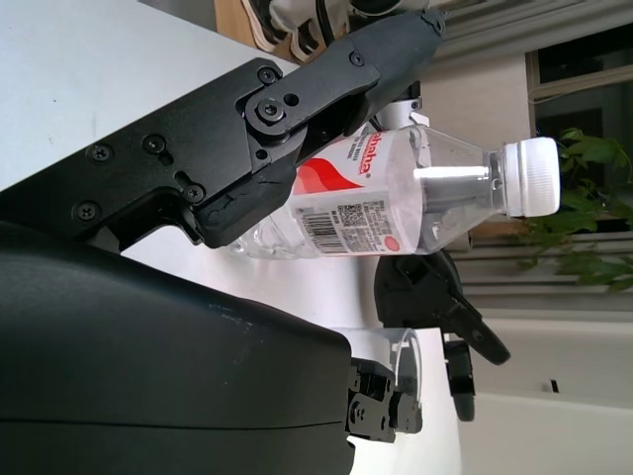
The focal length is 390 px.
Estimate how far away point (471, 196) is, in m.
0.161
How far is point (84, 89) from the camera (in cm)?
16.2
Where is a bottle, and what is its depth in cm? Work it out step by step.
Pixel: (406, 190)
Edges: (392, 131), (396, 253)
Size in the image = sqrt((396 - 392)^2 + (253 - 131)^2) = 122 px
True size: about 5.5 cm
Depth = focal length * true size / size in the image = 390 * 5.5 / 122 = 17.6 cm
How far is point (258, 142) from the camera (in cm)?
7.7
